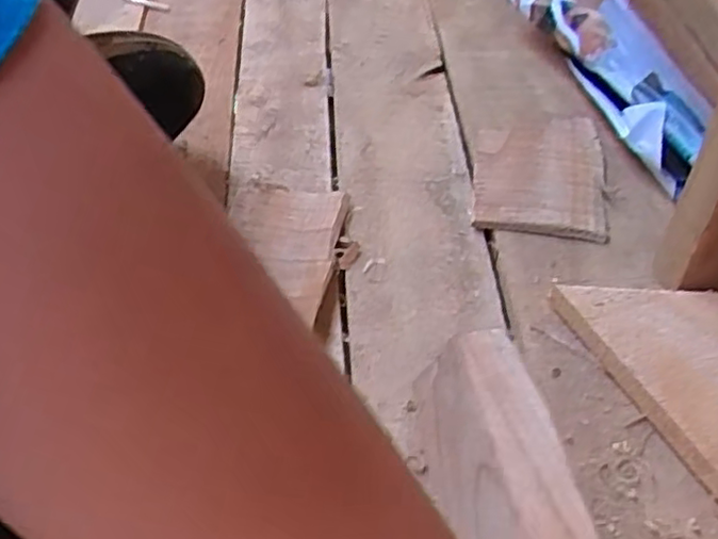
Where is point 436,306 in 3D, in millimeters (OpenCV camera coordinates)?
(44, 21, 417)

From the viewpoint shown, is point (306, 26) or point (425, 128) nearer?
point (425, 128)

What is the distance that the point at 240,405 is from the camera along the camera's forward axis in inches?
5.87

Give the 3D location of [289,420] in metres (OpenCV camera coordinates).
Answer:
(-0.015, 0.032, 0.154)

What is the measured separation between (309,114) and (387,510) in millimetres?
415

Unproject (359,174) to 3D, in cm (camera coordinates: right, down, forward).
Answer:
(0.0, -6.4, 48.9)

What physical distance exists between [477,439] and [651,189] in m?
0.275

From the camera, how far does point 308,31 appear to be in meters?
0.602

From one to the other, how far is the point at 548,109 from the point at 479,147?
0.067 m

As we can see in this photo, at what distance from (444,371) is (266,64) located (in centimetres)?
35.0

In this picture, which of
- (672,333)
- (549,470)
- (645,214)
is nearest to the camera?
(549,470)

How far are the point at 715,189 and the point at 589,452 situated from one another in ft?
0.489

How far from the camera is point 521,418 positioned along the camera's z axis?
11.74 inches

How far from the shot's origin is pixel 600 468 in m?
0.347

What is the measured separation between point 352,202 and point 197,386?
33.5 cm

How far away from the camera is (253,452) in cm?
15.2

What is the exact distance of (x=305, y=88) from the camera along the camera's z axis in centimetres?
56.6

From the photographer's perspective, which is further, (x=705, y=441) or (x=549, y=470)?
(x=705, y=441)

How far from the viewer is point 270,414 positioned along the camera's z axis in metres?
0.152

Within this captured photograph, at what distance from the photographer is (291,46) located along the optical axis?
1.938 ft

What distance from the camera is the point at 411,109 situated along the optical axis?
54.4cm

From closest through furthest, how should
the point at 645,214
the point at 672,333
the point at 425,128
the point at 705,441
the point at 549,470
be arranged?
1. the point at 549,470
2. the point at 705,441
3. the point at 672,333
4. the point at 645,214
5. the point at 425,128

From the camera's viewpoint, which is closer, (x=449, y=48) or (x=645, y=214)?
(x=645, y=214)
